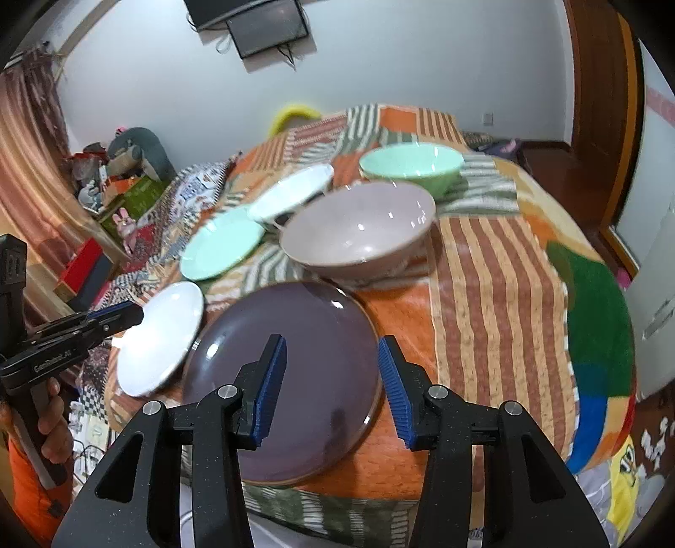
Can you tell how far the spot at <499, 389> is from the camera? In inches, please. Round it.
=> The camera is 6 in from the spot at <499, 389>.
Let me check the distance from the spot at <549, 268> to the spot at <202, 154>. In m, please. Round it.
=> I'd say 1.86 m.
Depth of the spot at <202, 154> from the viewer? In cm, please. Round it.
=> About 146 cm from the camera.
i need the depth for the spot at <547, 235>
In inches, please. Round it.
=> Somewhere near 9 in.
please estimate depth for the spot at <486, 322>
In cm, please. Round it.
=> 19 cm, roughly.
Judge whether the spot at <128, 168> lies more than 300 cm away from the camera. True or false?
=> False
